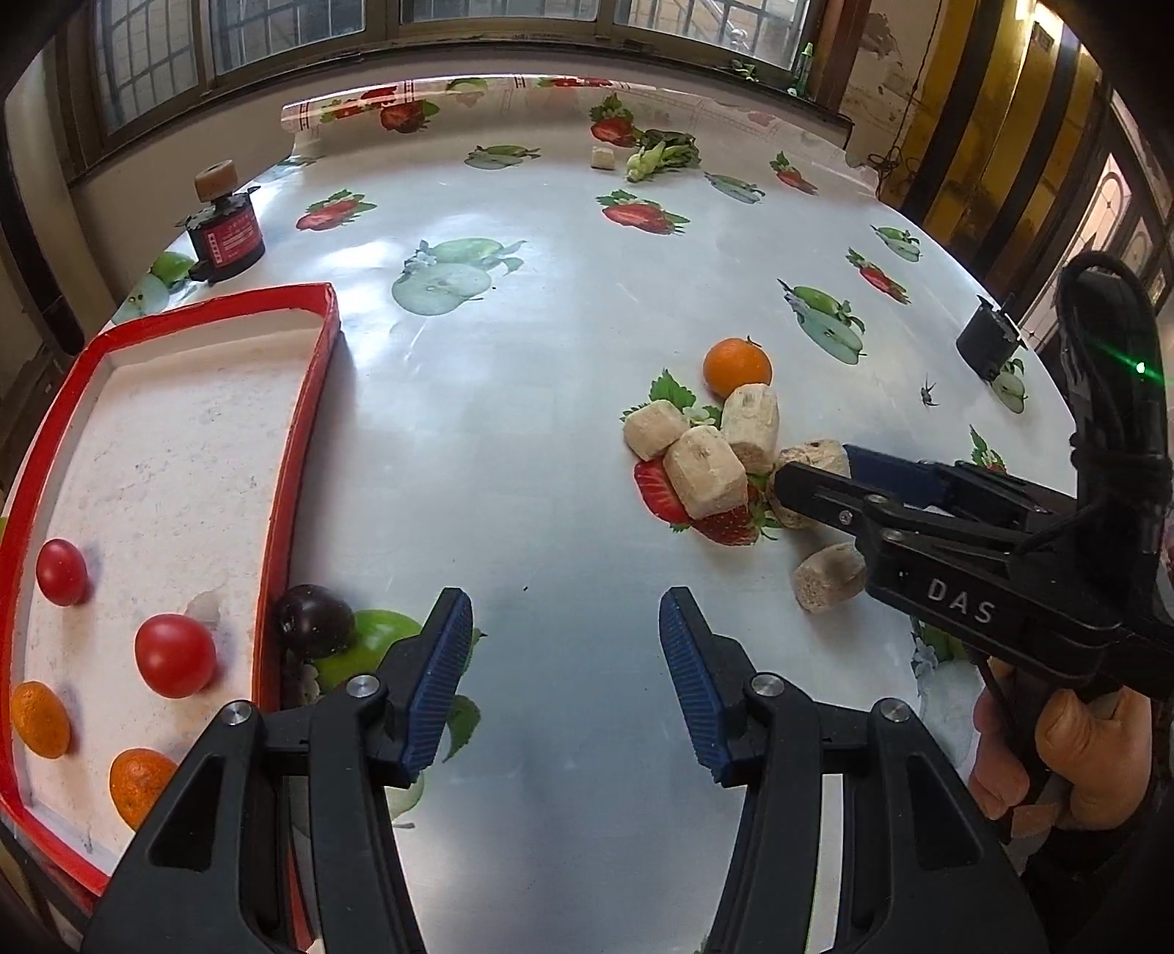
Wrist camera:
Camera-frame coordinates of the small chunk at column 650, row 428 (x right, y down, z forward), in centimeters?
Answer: (3.4, -2.1, 17.8)
